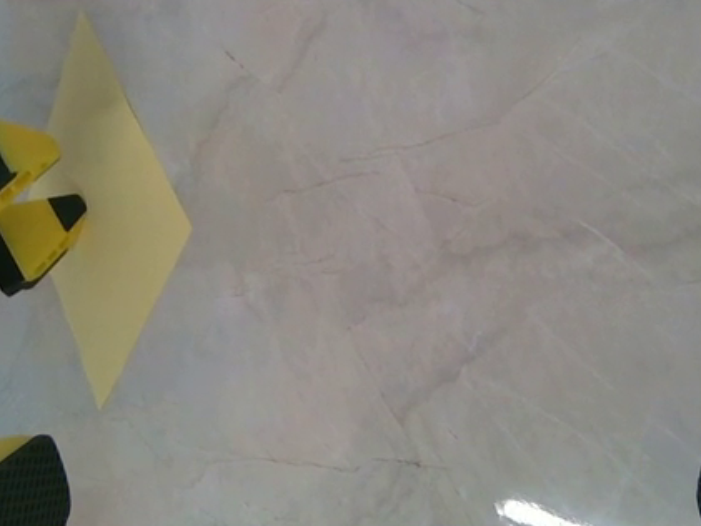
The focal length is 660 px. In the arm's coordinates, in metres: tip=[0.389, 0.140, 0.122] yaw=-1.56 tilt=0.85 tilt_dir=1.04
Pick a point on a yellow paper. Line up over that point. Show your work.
Yellow paper: pixel (110, 277)
Spot straight below the gripper: (675, 333)
Gap right in the image ≈ -0.362 m
Gap up in the image ≈ -0.019 m, ignoring height (the point only appears above the landing spot because of the viewpoint)
Image right, in the arm's axes = (cos(yaw), sin(yaw)) = (cos(-1.56), sin(-1.56)) = (0.011, -1.000)
Image up, in the arm's axes = (-sin(yaw), cos(yaw)) = (1.000, 0.011)
Move = gap right × image right + gap up × image up = -0.362 × (0.011, -1.000) + (-0.019) × (1.000, 0.011) = (-0.023, 0.362) m
Goal = tip + move = (0.389, 0.140) + (-0.023, 0.362) = (0.366, 0.502) m
Length of the move = √((-0.023)² + 0.362²) = 0.363 m
Already lined up (within 0.02 m)? 0.363 ≥ 0.02, so no
